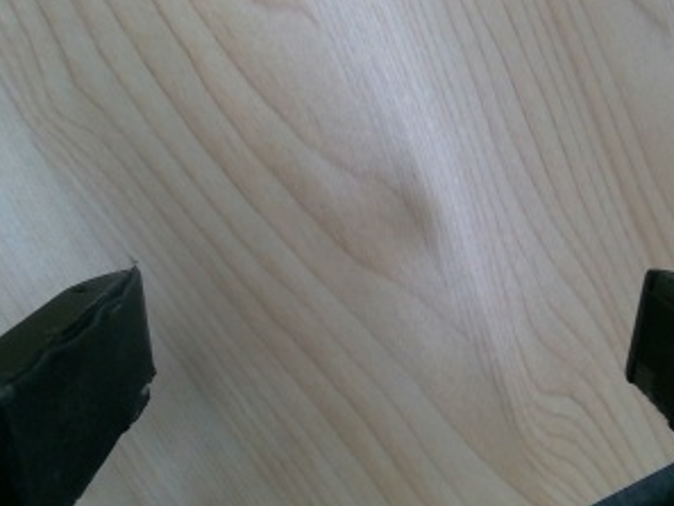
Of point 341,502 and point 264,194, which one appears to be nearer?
point 264,194

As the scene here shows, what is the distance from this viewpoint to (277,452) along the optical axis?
0.539 ft

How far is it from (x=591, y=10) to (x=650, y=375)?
11.2 centimetres

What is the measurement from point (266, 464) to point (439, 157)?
11.5 centimetres

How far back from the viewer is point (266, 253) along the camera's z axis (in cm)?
14.9

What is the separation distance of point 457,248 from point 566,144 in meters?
0.046

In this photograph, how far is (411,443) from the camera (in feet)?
0.553

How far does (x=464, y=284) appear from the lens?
158mm

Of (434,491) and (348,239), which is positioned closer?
(348,239)

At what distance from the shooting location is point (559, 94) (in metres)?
0.147

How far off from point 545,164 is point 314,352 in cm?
9.4

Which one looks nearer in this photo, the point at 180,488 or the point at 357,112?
the point at 357,112

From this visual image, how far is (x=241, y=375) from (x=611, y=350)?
0.126 meters

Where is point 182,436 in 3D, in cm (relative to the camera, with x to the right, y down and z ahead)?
(-5.0, 6.0, 16.0)

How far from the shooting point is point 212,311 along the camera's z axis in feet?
0.498

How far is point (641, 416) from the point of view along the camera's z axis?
0.176m

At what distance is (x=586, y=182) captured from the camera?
0.154 m

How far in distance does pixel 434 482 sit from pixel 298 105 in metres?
0.135

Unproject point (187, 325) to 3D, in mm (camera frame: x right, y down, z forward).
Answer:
(-46, 22, 152)

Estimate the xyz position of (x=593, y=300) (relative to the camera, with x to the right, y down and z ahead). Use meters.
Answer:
(0.086, 0.016, 0.163)

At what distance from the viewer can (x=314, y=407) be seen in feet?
0.532
